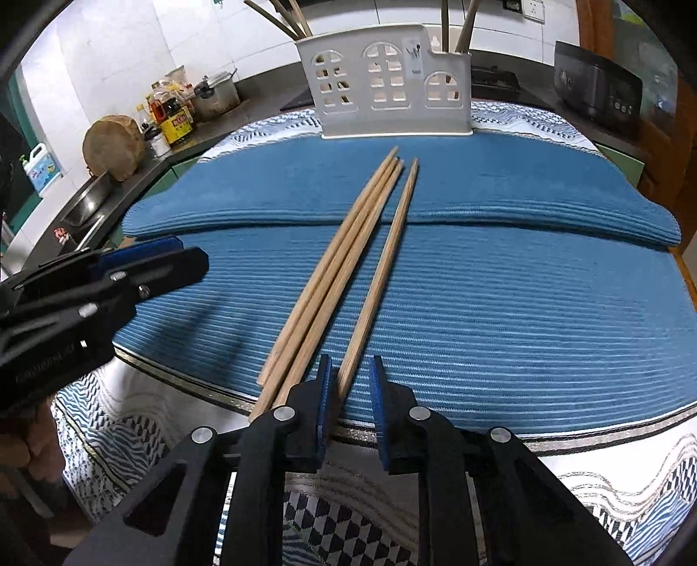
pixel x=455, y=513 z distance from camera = 4.0 centimeters
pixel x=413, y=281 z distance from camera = 15.8 centimeters
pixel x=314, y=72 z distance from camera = 22.7 centimeters
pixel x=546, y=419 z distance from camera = 9.4 centimeters
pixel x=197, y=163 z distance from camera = 38.8 centimeters
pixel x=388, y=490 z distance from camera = 9.4 centimeters
